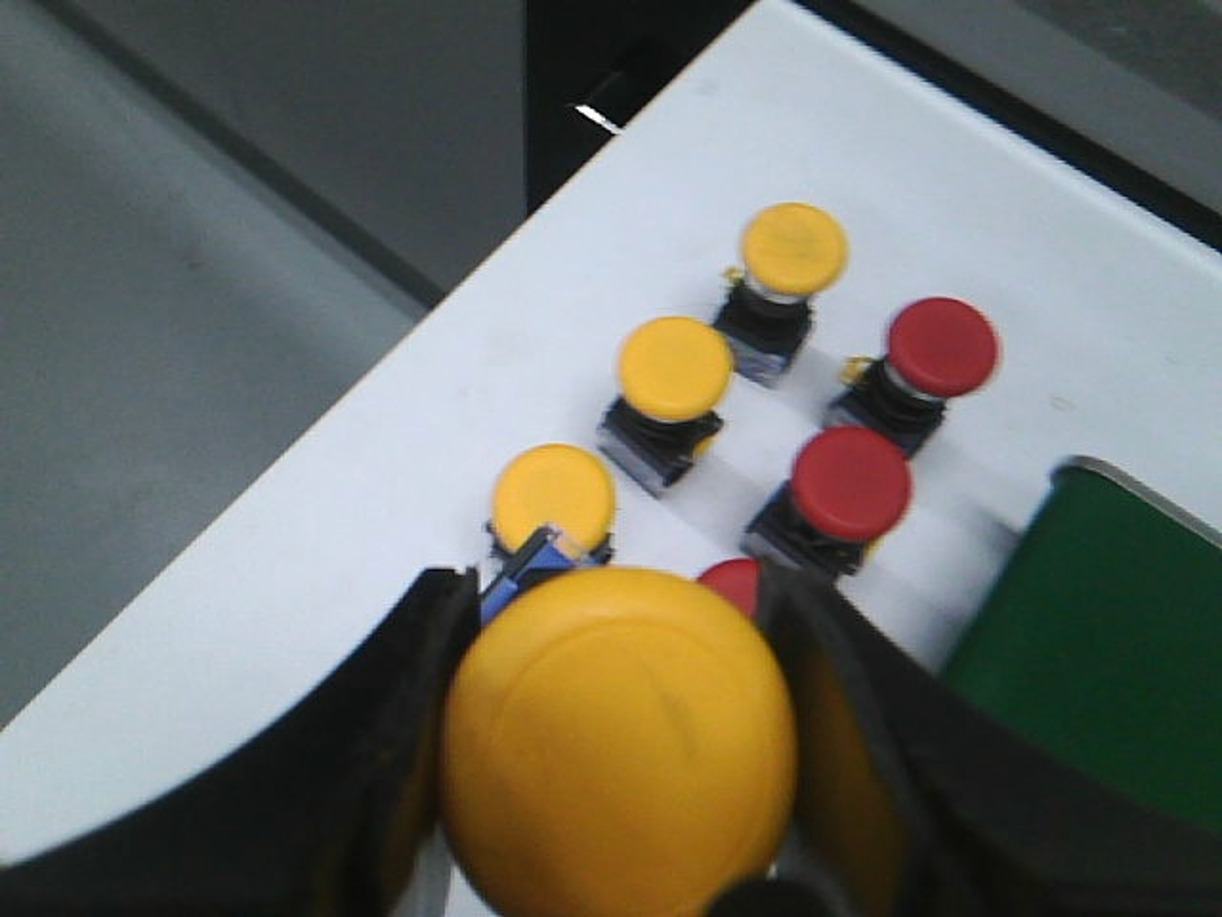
Width of the yellow round-capped button @ 676,363 greater than 20 mm? Yes or no? Answer: Yes
Before I do anything, I need to know how wide the red button @ 944,344 is. In mm, please. Answer: 36 mm
How far off is the yellow round-capped button @ 676,363 from whoever took this picture, in mm? Answer: 304 mm
